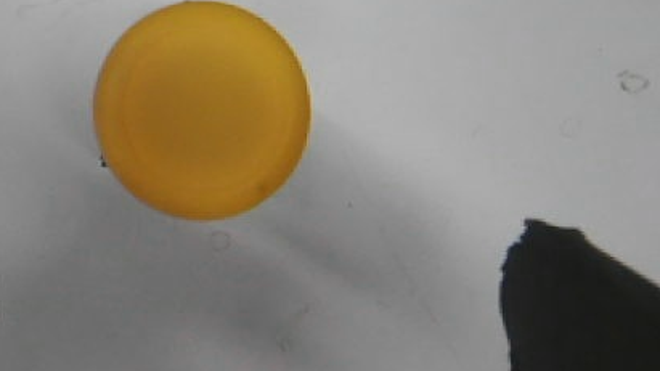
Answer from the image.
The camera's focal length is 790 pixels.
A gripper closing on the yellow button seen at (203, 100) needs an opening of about 4 cm.
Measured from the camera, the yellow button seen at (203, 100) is 14 cm away.
